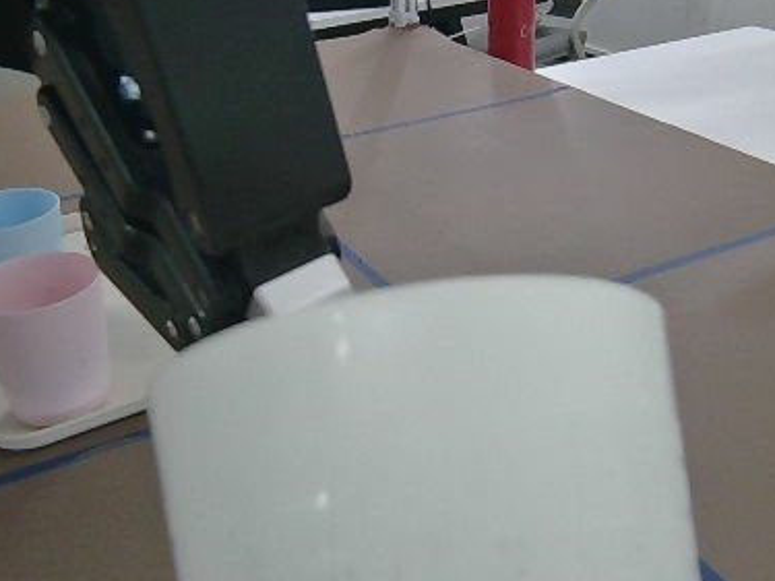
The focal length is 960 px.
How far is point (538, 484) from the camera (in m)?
0.119
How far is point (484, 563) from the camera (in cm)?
11.6
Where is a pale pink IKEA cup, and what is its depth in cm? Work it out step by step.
Pixel: (13, 296)
Endpoints: (21, 258), (74, 417)
Size in the image = sqrt((74 - 21)^2 + (417 - 258)^2) = 168 px
Real size: about 10.2 cm
Depth = focal length * real size / size in the image = 960 * 10.2 / 168 = 58.3 cm
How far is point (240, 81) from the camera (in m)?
0.183
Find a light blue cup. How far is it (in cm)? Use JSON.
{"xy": [5, 224], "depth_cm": 67.7}
